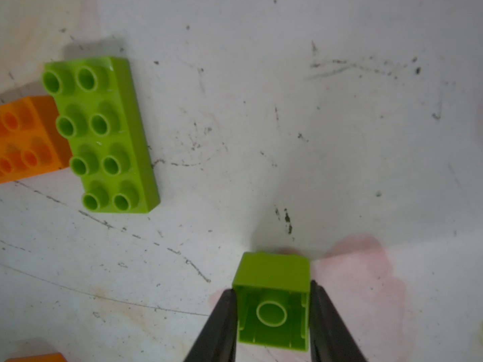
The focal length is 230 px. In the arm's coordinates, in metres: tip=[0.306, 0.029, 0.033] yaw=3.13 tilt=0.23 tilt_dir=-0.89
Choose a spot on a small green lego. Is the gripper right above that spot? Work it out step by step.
Small green lego: at (272, 302)
Going straight down, the gripper lands at: (271, 300)
Gap right in the image: about 0.001 m
Gap up in the image: about 0.000 m
Image right, in the arm's axes = (cos(yaw), sin(yaw)) = (cos(3.13), sin(3.13)) = (-1.000, 0.012)
Image up, in the arm's axes = (-sin(yaw), cos(yaw)) = (-0.012, -1.000)
Move = gap right * image right + gap up * image up = 0.001 * (-1.000, 0.012) + 0.000 * (-0.012, -1.000) = (-0.001, 0.000) m
New position = tip + move = (0.306, 0.029) + (-0.001, 0.000) = (0.305, 0.029) m
Length of the move = sqrt((-0.001)^2 + 0.000^2) = 0.001 m
Lined up (within 0.02 m)? 0.001 < 0.02, so yes
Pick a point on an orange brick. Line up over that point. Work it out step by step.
Orange brick: at (2, 142)
Going straight down, the gripper lands at: (271, 300)
Gap right in the image: about -0.128 m
Gap up in the image: about 0.057 m
Image right, in the arm's axes = (cos(yaw), sin(yaw)) = (cos(3.13), sin(3.13)) = (-1.000, 0.012)
Image up, in the arm's axes = (-sin(yaw), cos(yaw)) = (-0.012, -1.000)
Move = gap right * image right + gap up * image up = -0.128 * (-1.000, 0.012) + 0.057 * (-0.012, -1.000) = (0.127, -0.059) m
New position = tip + move = (0.306, 0.029) + (0.127, -0.059) = (0.433, -0.030) m
Length of the move = sqrt(0.127^2 + (-0.059)^2) = 0.140 m
Lined up before moving (within 0.02 m)? 0.140 >= 0.02, so no
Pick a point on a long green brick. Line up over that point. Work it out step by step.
Long green brick: at (104, 135)
Going straight down, the gripper lands at: (271, 300)
Gap right in the image: about -0.069 m
Gap up in the image: about 0.062 m
Image right, in the arm's axes = (cos(yaw), sin(yaw)) = (cos(3.13), sin(3.13)) = (-1.000, 0.012)
Image up, in the arm's axes = (-sin(yaw), cos(yaw)) = (-0.012, -1.000)
Move = gap right * image right + gap up * image up = -0.069 * (-1.000, 0.012) + 0.062 * (-0.012, -1.000) = (0.068, -0.063) m
New position = tip + move = (0.306, 0.029) + (0.068, -0.063) = (0.374, -0.034) m
Length of the move = sqrt(0.068^2 + (-0.063)^2) = 0.093 m
Lined up before moving (within 0.02 m)? 0.093 >= 0.02, so no
